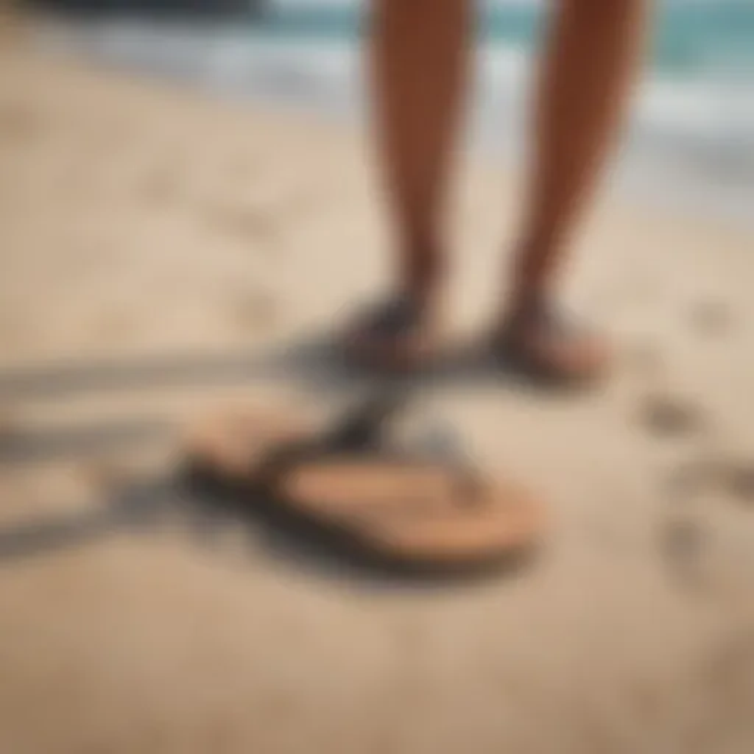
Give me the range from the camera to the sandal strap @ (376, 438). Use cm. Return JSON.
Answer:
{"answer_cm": 152.5}
